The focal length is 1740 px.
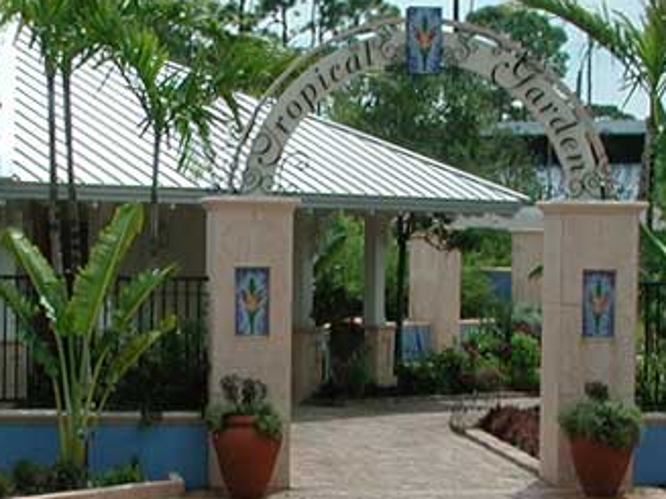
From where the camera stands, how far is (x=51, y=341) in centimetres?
1709

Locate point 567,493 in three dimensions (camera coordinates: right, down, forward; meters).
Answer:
(2.33, 2.43, 17.54)

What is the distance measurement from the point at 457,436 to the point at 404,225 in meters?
7.39

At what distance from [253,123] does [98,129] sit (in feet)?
20.0

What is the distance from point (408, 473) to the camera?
18852 millimetres

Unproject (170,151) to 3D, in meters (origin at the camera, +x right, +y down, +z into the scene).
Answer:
(-2.16, -1.30, 23.05)

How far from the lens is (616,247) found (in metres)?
17.8

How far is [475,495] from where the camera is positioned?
17.3 m

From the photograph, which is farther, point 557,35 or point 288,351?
point 557,35

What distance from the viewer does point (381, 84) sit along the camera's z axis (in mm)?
37329

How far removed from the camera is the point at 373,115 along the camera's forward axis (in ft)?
122

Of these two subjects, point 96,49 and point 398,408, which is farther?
point 398,408

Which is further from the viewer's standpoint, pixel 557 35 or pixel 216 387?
pixel 557 35

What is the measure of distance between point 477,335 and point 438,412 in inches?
230

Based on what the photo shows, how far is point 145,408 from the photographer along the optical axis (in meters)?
17.3

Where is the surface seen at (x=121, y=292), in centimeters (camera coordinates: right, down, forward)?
(-216, 44, 1770)

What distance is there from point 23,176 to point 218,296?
14.3ft

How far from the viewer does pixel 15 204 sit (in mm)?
21911

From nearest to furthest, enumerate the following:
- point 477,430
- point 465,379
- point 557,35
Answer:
point 477,430, point 465,379, point 557,35

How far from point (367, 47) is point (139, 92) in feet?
8.10

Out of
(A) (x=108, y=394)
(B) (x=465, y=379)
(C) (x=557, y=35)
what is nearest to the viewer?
(A) (x=108, y=394)

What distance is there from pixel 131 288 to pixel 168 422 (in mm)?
1427

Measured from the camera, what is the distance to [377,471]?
62.0ft
